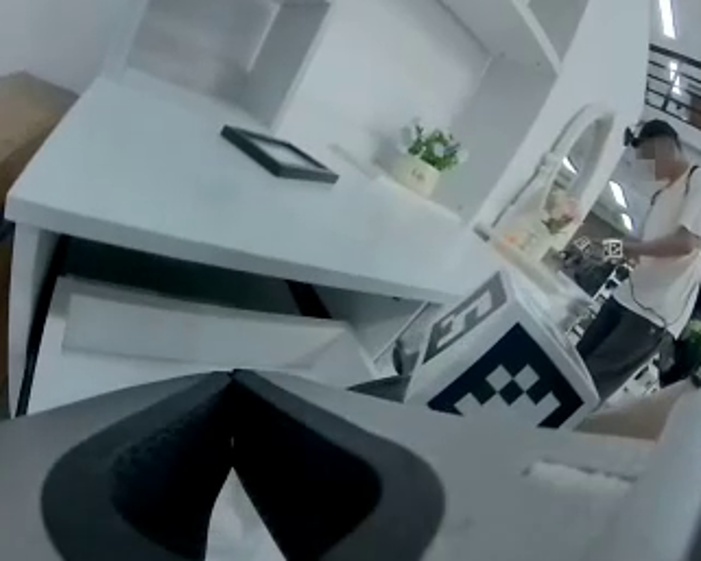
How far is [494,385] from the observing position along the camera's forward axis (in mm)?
135

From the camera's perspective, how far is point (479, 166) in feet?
3.264

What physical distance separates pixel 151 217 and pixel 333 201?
0.863ft

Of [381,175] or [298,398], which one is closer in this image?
[298,398]

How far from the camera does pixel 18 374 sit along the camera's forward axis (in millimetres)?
189

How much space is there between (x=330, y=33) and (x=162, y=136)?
1.989 ft

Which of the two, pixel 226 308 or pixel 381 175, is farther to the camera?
pixel 381 175

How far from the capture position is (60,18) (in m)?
0.326

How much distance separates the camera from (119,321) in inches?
9.69

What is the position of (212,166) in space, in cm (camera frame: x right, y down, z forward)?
(-12.3, -10.3, 27.2)

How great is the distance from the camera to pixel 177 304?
274 mm

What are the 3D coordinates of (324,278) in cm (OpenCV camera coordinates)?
(-1.9, -0.1, 24.6)

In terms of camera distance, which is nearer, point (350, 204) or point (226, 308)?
point (226, 308)

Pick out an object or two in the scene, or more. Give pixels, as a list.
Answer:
- person (671, 221)

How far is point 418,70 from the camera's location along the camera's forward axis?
0.850 m

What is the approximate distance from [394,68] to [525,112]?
0.408 metres

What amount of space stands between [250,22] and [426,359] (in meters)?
0.721

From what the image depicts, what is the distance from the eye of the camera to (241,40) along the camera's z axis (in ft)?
1.814
